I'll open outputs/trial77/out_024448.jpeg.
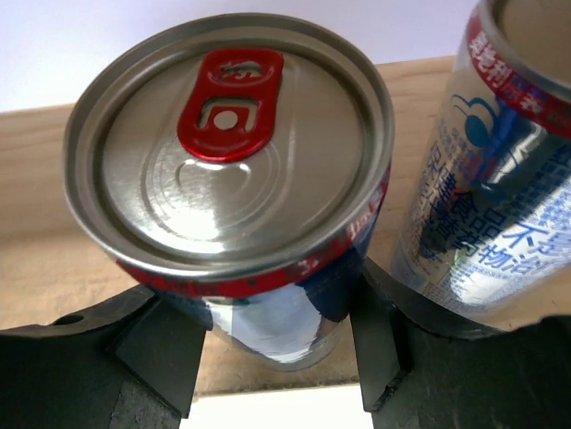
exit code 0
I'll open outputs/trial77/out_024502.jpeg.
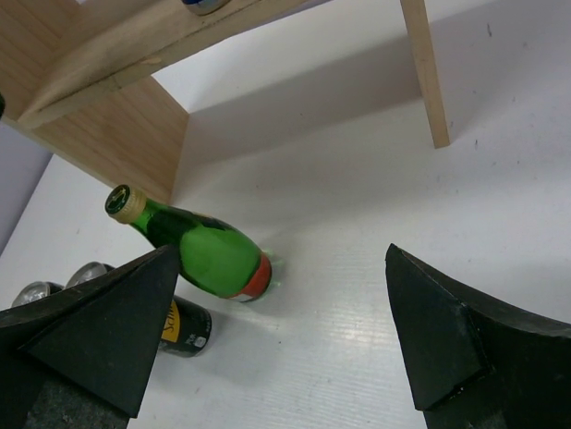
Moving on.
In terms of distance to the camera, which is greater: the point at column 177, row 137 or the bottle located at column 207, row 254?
point at column 177, row 137

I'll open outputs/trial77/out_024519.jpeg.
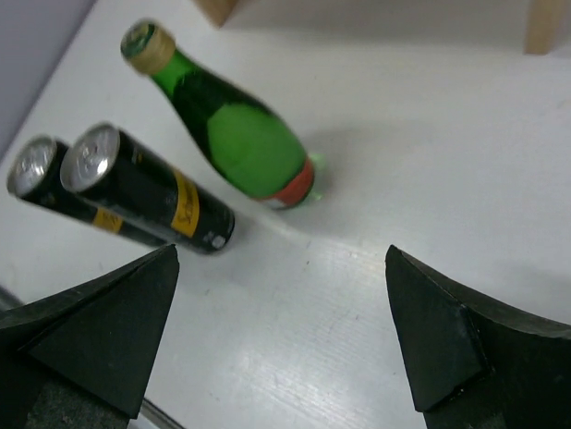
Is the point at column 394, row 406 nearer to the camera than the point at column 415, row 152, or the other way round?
point at column 394, row 406

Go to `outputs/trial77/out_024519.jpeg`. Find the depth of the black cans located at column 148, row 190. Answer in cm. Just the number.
26.1

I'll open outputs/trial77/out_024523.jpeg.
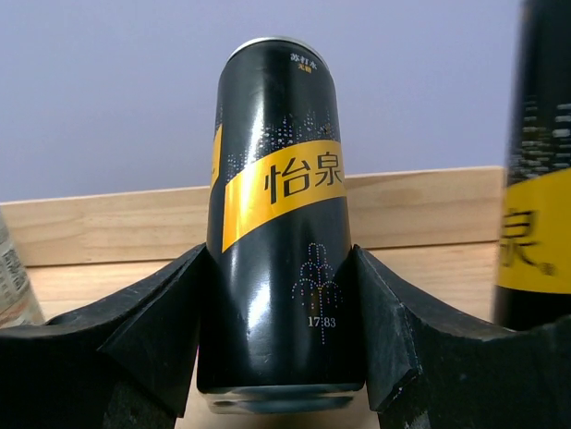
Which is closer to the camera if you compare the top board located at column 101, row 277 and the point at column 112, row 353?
point at column 112, row 353

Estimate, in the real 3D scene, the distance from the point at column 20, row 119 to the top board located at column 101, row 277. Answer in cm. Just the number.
25.3

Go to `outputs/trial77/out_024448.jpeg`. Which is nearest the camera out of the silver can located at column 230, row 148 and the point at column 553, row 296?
silver can located at column 230, row 148

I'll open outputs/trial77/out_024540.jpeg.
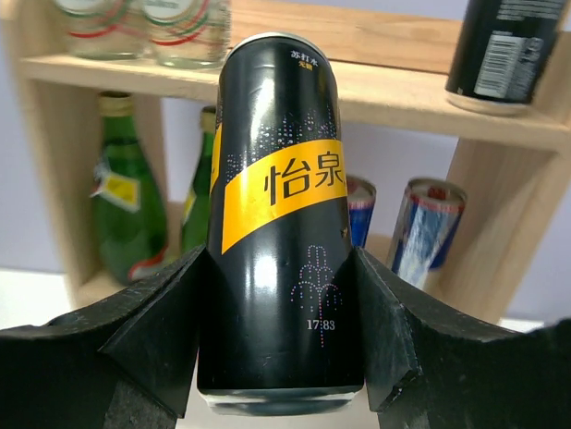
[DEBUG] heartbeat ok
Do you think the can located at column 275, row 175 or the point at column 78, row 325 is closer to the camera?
point at column 78, row 325

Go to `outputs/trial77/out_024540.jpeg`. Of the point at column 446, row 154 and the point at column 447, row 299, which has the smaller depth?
point at column 447, row 299

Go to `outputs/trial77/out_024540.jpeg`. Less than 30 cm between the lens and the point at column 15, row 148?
no

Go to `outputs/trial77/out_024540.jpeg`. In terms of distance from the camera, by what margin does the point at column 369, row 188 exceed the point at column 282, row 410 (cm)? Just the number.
20.3

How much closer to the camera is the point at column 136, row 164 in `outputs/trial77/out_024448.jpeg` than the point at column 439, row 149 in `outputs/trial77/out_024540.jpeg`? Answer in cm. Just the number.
42.0

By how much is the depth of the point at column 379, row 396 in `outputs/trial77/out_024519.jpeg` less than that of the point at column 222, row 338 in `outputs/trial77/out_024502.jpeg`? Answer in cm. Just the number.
14.4

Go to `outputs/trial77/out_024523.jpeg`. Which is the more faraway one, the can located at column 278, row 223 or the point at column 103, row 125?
point at column 103, row 125

